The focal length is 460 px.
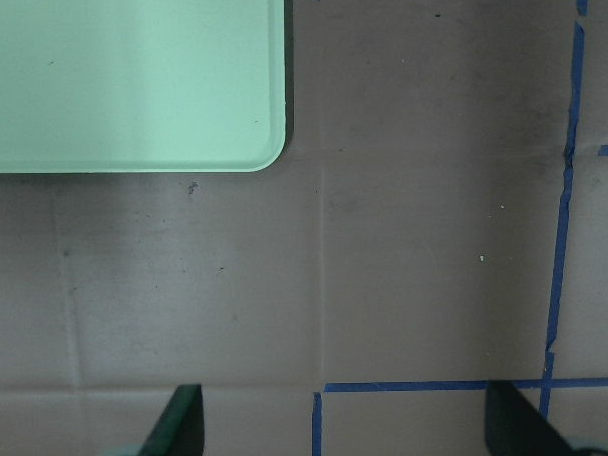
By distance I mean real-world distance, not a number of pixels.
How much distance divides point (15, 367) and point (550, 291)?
54.4cm

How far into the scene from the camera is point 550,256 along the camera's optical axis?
1.475 feet

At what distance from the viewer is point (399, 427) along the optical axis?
0.487m

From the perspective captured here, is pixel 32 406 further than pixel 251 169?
Yes

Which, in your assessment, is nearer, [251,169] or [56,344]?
[251,169]

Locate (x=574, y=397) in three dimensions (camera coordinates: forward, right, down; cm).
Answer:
(48.2, 28.5, 17.9)

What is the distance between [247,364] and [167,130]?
24.2 centimetres

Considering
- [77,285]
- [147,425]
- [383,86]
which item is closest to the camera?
[383,86]

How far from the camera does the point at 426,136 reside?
0.425 meters

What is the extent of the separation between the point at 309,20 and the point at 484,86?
169mm

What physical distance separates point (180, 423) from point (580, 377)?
1.607 feet

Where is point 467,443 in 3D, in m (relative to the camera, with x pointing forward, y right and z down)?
(0.492, 0.174, 0.230)

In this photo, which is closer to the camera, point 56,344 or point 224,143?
point 224,143

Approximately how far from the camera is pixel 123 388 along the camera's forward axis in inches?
18.76

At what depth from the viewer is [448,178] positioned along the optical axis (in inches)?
17.07

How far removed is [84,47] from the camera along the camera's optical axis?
0.406 m

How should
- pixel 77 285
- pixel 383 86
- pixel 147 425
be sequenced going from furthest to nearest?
pixel 147 425, pixel 77 285, pixel 383 86

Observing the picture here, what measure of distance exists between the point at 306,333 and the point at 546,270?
0.246 meters

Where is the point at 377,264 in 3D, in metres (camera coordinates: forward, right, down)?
(0.450, 0.072, 0.036)

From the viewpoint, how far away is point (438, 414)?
48.4 cm

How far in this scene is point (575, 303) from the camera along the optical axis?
0.460 metres

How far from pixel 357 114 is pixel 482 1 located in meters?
0.146

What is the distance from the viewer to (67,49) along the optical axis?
1.334ft
